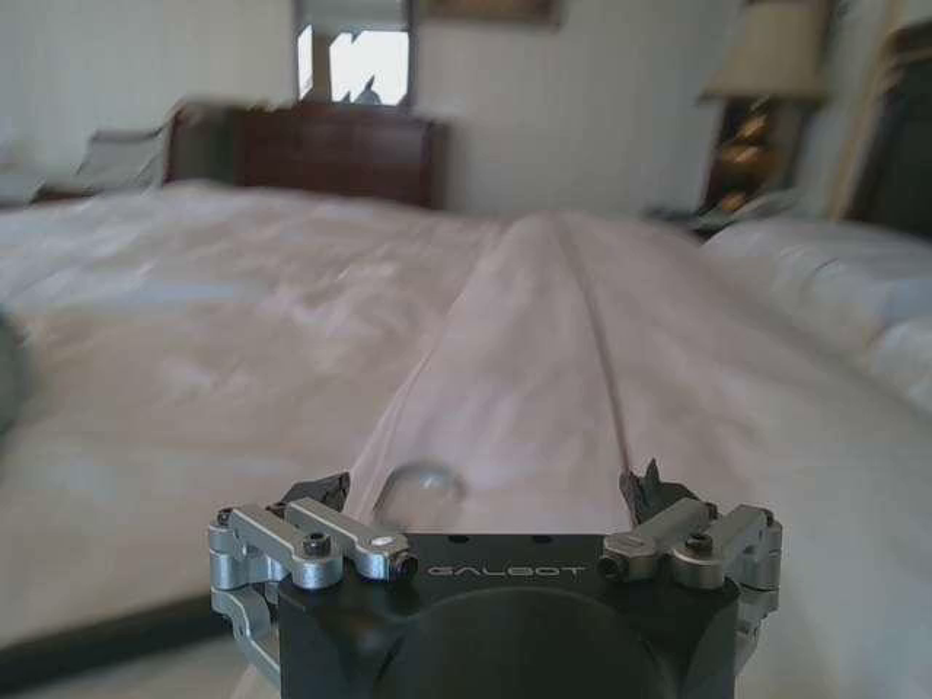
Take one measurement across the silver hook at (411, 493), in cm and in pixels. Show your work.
Actual span ≈ 5.6 cm
Endpoints: (383, 487), (458, 505)
Span in pixels = √((458 - 383)² + (505 - 487)²) = 77 px
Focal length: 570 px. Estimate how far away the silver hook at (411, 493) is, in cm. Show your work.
Distance = focal length · actual span / span in pixels = 570 · 5.6 / 77 = 41.5 cm
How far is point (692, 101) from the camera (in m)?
3.22
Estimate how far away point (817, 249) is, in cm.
115.9
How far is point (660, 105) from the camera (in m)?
3.25
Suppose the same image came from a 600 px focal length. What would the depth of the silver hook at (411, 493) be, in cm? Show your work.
Distance = focal length · actual span / span in pixels = 600 · 5.6 / 77 = 43.6 cm
